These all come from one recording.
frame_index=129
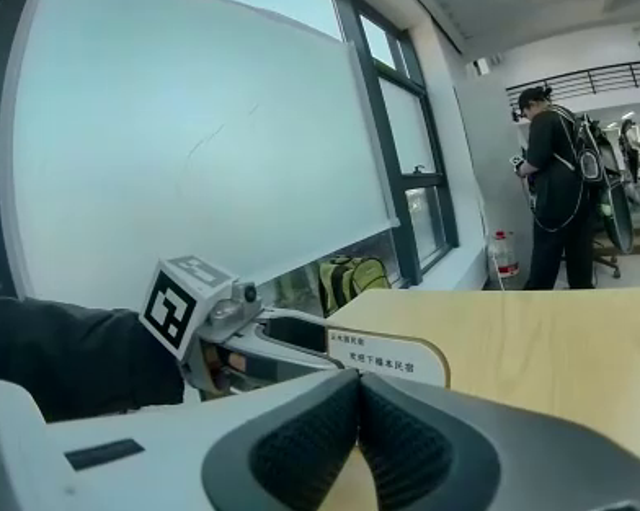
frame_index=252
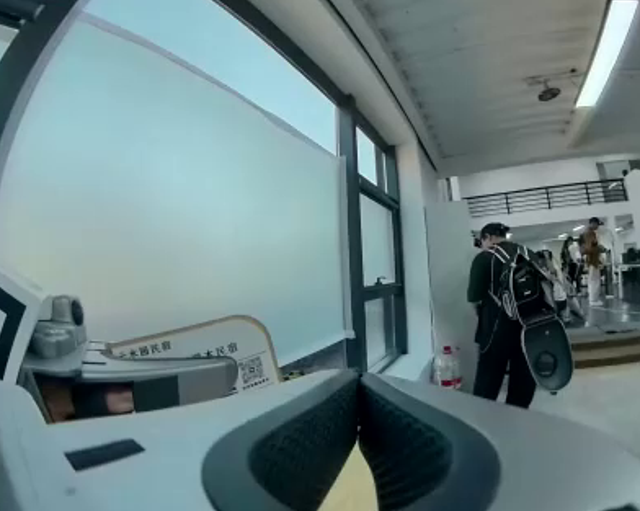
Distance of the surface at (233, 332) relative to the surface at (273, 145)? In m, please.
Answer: ~1.2 m.
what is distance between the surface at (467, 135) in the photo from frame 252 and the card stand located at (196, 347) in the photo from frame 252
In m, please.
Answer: ~3.5 m.
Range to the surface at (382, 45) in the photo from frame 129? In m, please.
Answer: ~1.7 m.
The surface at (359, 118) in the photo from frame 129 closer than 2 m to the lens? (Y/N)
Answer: Y.
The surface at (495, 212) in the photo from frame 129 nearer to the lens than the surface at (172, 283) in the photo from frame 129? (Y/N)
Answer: N.
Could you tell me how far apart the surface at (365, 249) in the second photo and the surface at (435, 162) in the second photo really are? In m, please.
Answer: ~2.1 m.
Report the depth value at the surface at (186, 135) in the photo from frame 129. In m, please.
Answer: ~0.7 m.
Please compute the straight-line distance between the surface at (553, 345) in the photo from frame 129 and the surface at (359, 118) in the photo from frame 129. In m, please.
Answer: ~1.5 m.
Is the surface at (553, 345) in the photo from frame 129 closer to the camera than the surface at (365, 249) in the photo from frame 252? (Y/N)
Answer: Y.
